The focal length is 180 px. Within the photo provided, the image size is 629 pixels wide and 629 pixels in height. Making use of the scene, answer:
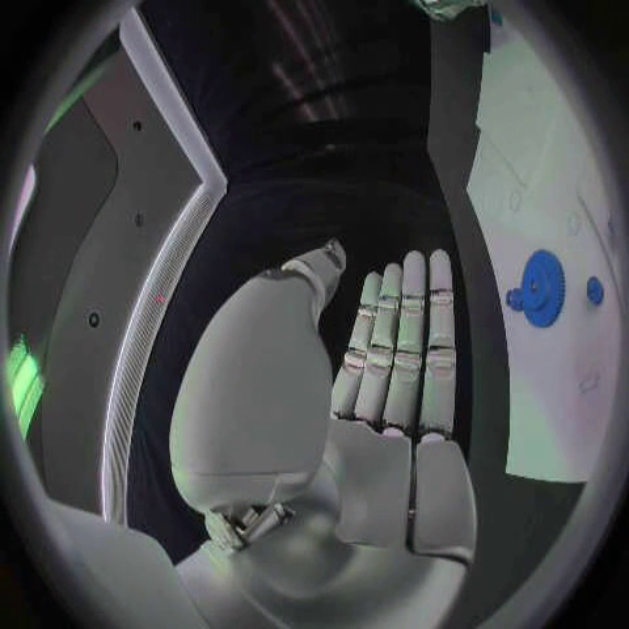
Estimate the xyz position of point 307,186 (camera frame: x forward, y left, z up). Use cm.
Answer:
(101.3, 6.3, 65.2)

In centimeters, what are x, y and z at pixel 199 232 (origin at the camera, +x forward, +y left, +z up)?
(144.2, 114.6, 64.7)

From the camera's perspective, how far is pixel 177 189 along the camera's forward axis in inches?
46.22

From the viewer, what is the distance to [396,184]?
30.95 inches

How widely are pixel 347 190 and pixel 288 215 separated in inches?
14.37

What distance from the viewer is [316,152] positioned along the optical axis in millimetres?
1075

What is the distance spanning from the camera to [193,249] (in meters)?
1.412

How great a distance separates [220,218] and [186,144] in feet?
2.406

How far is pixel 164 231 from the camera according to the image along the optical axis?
1.197 metres

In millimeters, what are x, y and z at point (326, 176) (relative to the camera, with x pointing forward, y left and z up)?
(976, -61, 692)

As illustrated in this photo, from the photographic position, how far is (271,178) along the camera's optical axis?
1.187 m

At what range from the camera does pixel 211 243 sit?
1.280 metres

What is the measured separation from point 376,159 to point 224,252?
1.134m

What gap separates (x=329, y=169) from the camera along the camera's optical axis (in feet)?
3.229

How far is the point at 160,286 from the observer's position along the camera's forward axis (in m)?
1.274

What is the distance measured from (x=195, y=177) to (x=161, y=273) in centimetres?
79.4

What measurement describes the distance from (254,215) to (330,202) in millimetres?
562

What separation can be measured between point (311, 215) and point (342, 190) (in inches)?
8.38
